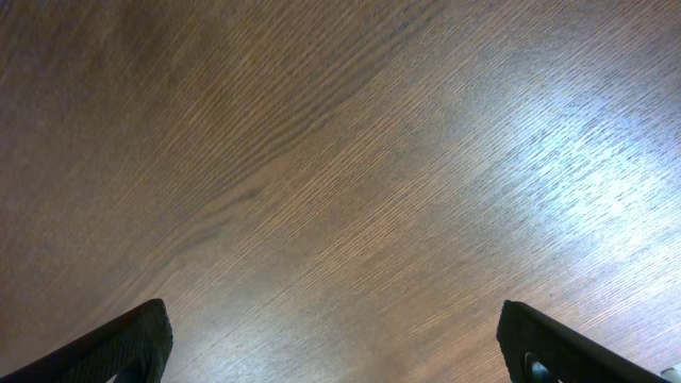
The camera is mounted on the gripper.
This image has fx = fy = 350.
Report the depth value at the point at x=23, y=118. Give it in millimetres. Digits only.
237

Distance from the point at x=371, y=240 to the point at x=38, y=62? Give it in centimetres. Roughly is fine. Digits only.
26

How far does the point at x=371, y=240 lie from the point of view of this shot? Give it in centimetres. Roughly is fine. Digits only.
27

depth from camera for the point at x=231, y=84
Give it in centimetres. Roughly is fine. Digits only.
22

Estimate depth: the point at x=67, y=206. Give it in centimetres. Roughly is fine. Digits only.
26

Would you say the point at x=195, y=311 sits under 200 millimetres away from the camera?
no

